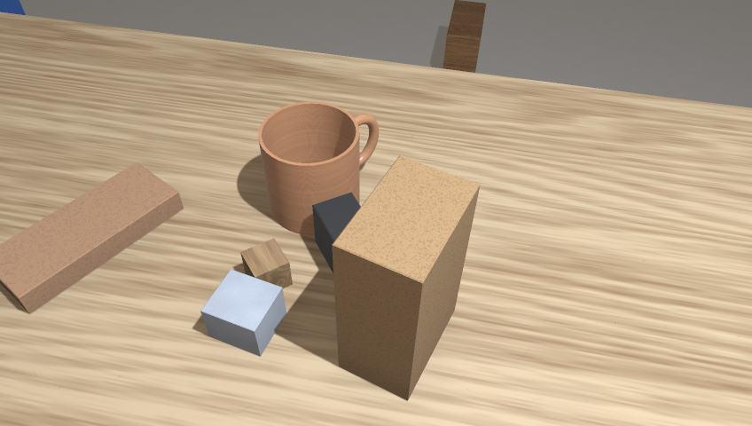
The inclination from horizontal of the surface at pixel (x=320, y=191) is 90 degrees.
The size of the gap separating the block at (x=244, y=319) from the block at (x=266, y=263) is 0.4 cm.
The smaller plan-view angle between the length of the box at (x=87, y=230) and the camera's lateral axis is 51 degrees.
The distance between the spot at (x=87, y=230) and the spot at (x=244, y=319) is 18.5 cm.
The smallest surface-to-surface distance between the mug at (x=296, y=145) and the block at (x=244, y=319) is 8.3 cm.
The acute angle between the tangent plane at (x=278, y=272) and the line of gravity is 1 degree.
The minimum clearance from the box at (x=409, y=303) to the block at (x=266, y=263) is 7.6 cm.
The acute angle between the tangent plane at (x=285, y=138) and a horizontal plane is 90 degrees.
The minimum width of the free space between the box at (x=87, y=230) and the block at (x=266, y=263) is 10.5 cm.
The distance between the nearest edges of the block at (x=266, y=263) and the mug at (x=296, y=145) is 3.6 cm.
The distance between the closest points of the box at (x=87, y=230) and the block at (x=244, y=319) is 11.7 cm.
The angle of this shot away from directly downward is 43 degrees.
